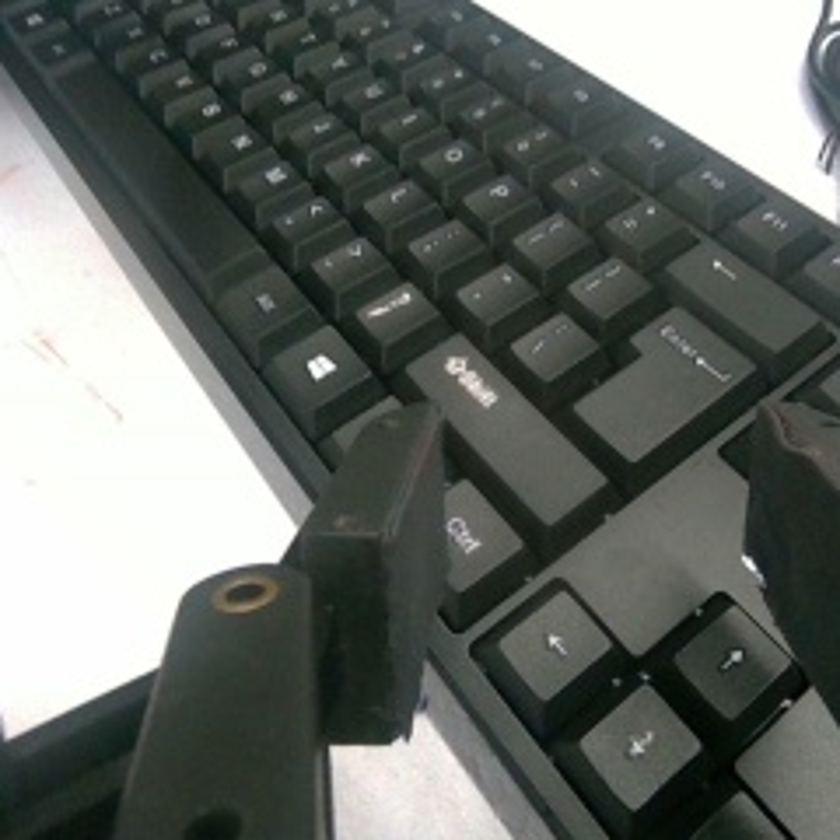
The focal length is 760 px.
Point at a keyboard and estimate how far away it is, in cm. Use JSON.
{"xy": [421, 218], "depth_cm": 17.6}
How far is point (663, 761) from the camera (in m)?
0.11
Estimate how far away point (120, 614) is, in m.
0.14
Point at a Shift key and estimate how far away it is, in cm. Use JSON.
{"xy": [540, 481], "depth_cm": 13.5}
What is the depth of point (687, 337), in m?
0.15
